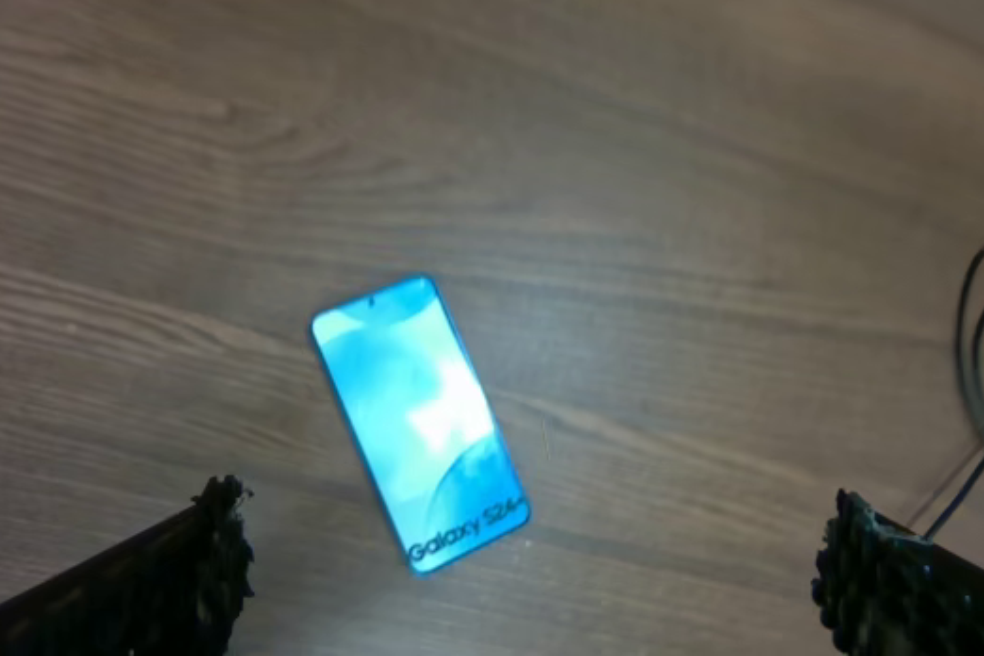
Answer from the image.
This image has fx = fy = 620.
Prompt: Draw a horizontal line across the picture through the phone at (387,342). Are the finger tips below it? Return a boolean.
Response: true

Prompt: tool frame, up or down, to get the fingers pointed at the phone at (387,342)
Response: down

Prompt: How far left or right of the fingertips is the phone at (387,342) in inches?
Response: left: 3.5 in

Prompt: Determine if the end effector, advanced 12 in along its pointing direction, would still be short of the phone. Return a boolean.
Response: false

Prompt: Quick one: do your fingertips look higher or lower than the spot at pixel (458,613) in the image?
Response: higher

